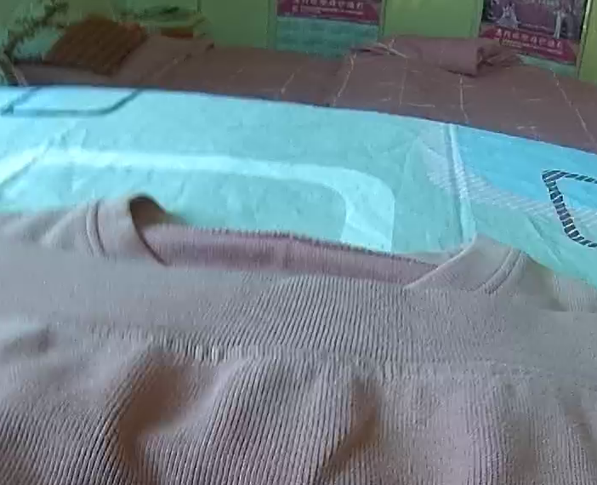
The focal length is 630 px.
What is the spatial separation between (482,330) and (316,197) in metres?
0.139

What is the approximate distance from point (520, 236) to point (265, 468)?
216mm

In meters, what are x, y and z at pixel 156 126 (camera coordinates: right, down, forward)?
(-0.096, -0.082, 0.426)

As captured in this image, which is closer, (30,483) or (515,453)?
(30,483)

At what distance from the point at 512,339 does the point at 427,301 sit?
35mm

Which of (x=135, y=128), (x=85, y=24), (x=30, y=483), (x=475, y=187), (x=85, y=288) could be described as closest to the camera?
(x=30, y=483)

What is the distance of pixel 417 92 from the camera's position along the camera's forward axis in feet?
4.505

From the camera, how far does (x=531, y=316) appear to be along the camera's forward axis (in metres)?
0.237

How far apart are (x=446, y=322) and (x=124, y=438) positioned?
0.124 meters

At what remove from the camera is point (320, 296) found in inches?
9.09

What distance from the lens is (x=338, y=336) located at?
20.9cm

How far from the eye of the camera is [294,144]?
0.405 meters

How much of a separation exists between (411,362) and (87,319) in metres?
0.111

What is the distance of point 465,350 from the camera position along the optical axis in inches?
8.33

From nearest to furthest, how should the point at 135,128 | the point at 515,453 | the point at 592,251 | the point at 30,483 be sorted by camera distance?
the point at 30,483, the point at 515,453, the point at 592,251, the point at 135,128

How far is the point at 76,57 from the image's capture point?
4.959 ft

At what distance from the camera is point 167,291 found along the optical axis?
0.762ft

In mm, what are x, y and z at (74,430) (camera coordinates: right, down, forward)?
(-59, 48, 155)

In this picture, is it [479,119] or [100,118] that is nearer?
[100,118]

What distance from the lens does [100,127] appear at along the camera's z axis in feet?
1.391

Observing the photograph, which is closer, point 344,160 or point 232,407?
point 232,407

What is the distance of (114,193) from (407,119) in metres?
0.232

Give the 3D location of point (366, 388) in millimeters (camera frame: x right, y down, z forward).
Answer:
(20, 43, 185)
